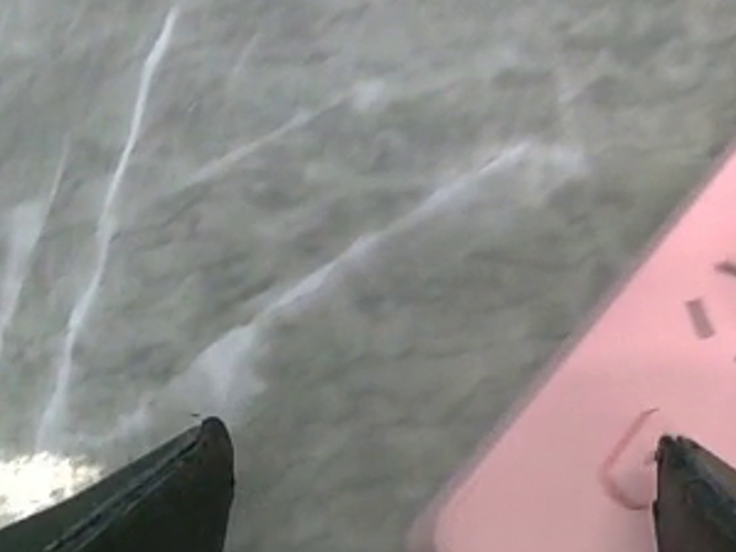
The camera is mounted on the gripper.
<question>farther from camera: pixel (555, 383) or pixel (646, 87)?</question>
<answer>Pixel (646, 87).</answer>
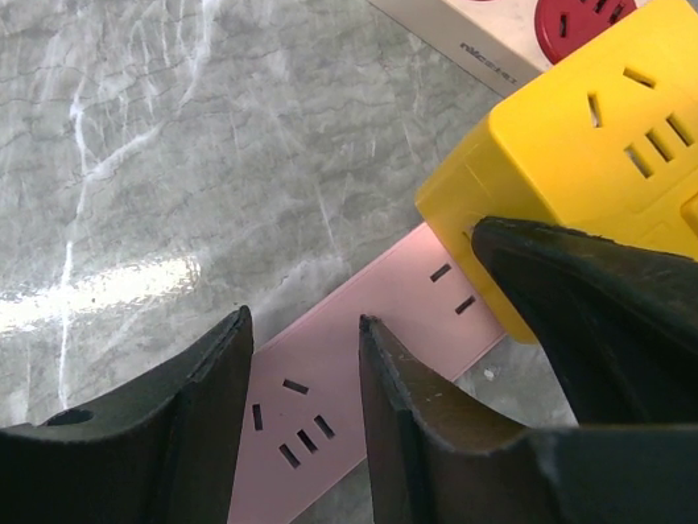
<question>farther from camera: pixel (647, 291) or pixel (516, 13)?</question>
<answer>Pixel (516, 13).</answer>
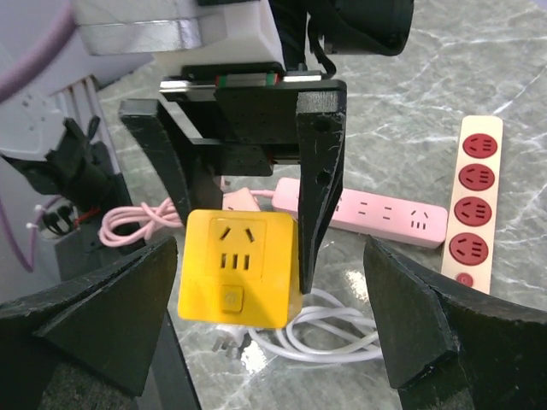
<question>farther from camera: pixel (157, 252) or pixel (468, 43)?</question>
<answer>Pixel (468, 43).</answer>
